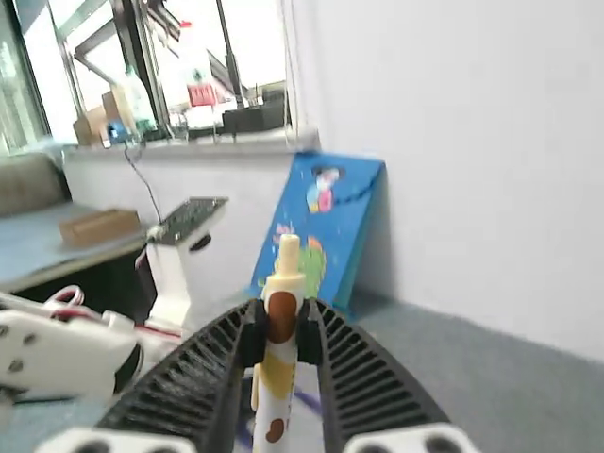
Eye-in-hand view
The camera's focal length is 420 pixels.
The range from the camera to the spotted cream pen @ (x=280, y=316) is 12.6 centimeters.
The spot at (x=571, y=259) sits 47.7 centimeters from the camera.
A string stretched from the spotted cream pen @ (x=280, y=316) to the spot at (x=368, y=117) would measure 54.0 centimeters.
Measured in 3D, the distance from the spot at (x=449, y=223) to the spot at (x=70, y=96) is 227.1 centimeters.
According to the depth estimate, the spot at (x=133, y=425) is 7.7 centimeters from the camera.
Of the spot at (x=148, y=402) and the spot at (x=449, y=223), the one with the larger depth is the spot at (x=449, y=223).
